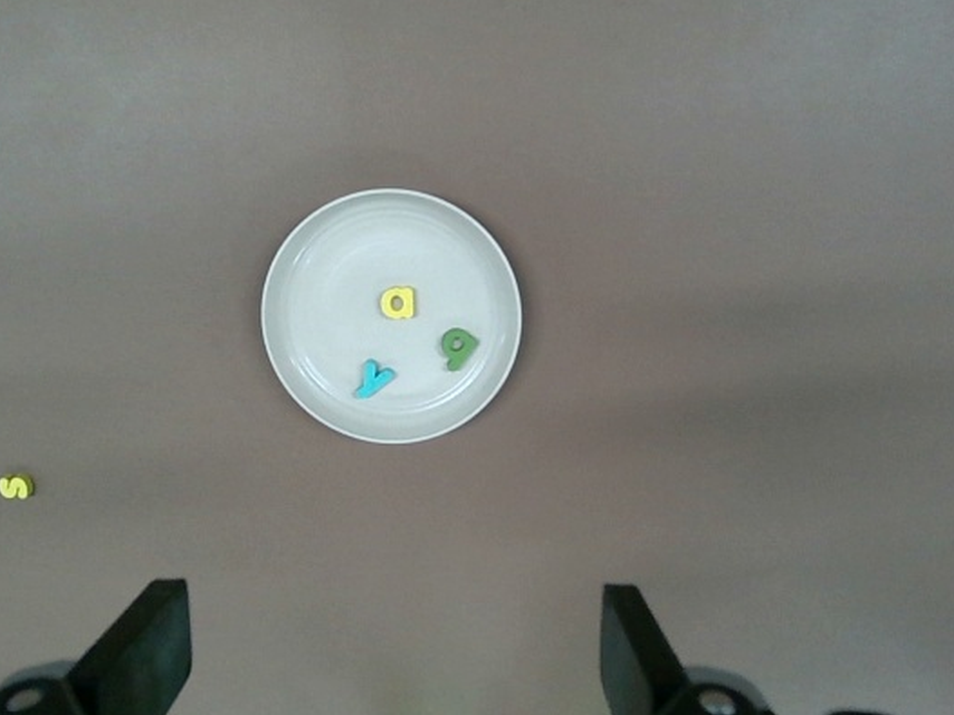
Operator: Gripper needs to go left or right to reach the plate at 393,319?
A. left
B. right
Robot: A.
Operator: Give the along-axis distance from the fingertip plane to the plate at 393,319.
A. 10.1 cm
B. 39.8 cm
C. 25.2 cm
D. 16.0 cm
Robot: B.
